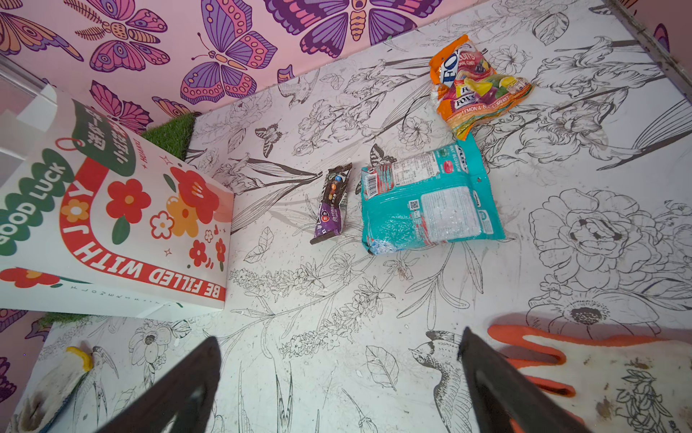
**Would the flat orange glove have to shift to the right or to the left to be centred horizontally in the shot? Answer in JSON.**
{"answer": "left"}

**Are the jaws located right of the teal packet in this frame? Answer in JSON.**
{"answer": false}

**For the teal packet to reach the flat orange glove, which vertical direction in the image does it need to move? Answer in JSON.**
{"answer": "down"}

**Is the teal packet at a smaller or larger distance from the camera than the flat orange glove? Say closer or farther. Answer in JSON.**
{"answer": "farther"}

